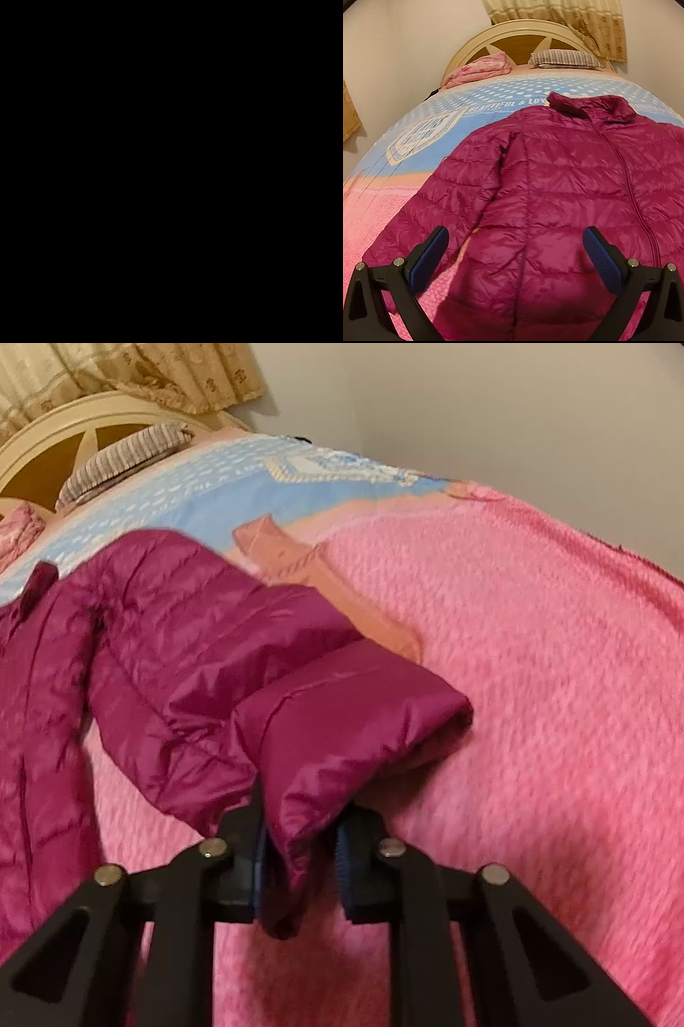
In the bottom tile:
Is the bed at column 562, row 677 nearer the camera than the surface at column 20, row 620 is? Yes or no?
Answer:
Yes
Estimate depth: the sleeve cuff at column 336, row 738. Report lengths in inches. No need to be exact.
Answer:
Approximately 4in
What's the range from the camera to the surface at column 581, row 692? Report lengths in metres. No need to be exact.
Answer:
Approximately 0.14m
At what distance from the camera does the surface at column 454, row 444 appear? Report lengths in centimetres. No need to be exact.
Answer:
Approximately 105cm
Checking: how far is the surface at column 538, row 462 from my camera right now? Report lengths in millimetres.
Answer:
Approximately 769mm
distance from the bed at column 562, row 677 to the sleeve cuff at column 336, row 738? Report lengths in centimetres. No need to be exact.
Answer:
Approximately 13cm
